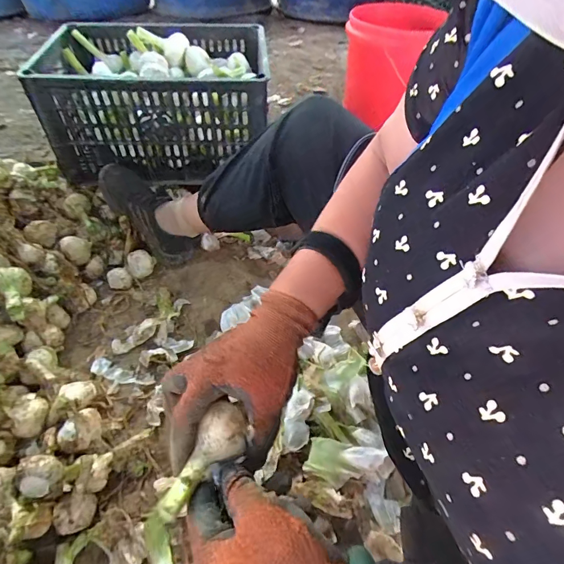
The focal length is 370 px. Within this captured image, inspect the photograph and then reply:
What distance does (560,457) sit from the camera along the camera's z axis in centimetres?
12.0

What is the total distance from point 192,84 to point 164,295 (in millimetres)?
383

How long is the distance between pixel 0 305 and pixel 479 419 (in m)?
0.70

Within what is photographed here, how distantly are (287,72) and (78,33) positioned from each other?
64.2cm

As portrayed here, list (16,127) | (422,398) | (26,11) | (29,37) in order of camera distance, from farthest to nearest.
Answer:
(26,11) → (29,37) → (16,127) → (422,398)

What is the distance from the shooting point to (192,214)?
27.03 inches

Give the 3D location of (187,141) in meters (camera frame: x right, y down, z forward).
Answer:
(-0.191, -0.286, 0.755)

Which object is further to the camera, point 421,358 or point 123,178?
point 123,178

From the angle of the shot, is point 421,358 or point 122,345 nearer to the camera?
point 421,358

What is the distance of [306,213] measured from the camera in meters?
0.59

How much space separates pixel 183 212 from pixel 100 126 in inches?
10.55

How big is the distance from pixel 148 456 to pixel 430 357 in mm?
499

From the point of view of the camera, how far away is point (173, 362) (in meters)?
0.63

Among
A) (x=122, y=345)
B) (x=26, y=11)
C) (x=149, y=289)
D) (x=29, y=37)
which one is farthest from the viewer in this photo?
(x=26, y=11)

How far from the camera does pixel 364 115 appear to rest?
106.4 centimetres

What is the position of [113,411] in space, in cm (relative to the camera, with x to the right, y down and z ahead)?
(-26.2, 20.1, 57.7)

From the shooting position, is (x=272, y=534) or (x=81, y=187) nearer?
(x=272, y=534)

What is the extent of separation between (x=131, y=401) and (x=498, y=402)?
1.865 ft

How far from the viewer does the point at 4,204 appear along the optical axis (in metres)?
0.67

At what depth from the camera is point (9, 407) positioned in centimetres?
48.8

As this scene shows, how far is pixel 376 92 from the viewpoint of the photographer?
1031mm

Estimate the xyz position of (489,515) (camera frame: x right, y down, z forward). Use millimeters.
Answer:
(76, 86, 137)

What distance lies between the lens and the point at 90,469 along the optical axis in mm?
468
